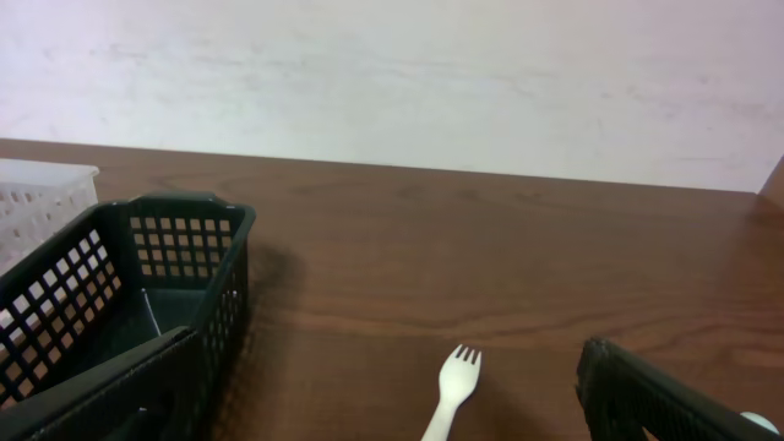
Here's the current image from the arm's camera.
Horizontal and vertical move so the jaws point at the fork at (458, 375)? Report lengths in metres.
0.050 to the right and 0.152 down
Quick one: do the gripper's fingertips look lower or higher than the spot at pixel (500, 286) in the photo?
lower
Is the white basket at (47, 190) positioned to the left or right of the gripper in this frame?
left
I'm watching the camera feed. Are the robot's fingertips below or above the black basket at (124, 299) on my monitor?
below
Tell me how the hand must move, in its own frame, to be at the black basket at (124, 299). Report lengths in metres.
0.222 to the left, 0.127 down and 0.199 forward
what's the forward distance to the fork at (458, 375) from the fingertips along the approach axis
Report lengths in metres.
0.144
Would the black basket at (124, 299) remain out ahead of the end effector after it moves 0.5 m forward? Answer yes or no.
no
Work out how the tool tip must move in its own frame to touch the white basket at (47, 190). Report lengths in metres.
0.315 to the left, 0.055 down and 0.266 forward
